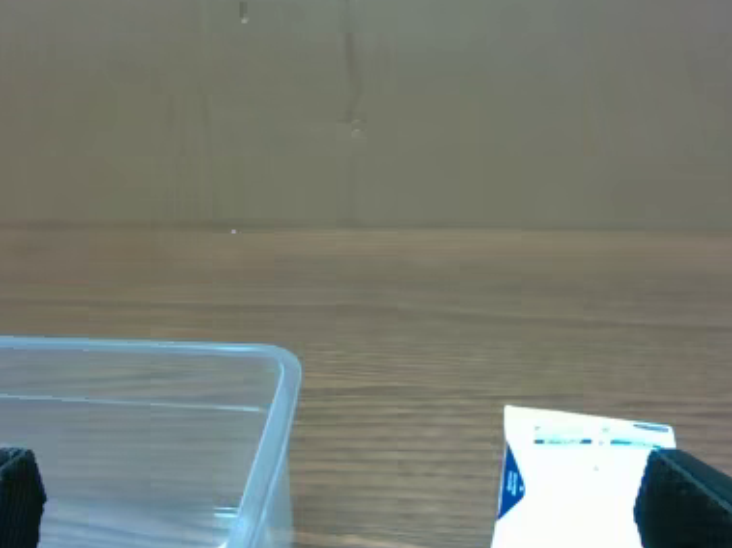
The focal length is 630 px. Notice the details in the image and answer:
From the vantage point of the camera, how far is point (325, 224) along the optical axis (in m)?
0.659

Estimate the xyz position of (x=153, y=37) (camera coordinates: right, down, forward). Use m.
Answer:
(-0.208, -0.231, 0.593)

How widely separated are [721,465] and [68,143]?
64.3 centimetres

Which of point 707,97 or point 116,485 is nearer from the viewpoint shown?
point 116,485

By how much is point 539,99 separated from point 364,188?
7.33 inches

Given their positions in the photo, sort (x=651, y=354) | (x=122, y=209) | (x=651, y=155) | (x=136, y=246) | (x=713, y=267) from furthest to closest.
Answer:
(x=122, y=209), (x=136, y=246), (x=651, y=155), (x=713, y=267), (x=651, y=354)

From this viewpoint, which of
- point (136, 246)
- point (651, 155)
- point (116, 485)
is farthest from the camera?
point (136, 246)

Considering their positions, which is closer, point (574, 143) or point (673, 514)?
point (673, 514)

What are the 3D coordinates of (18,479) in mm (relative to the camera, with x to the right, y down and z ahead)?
(-50, 30, 88)

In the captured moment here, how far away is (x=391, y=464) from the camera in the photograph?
35.4 cm

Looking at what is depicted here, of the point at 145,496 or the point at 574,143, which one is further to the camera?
the point at 574,143

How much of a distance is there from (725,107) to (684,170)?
6.3 cm

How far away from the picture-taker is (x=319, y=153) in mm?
626

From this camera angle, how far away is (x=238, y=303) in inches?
20.43

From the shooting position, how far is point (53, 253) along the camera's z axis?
627mm

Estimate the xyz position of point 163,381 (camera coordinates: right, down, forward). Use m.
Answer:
(-0.097, 0.051, 0.296)

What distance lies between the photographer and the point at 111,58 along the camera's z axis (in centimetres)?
60.6

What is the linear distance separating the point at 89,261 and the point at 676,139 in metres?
0.566

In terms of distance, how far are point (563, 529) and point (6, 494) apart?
239 mm

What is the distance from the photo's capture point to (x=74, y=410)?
31.2 cm

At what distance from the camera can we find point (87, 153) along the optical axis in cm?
65.5

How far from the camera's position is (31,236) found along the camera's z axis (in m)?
0.667

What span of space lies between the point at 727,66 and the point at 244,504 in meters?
0.549
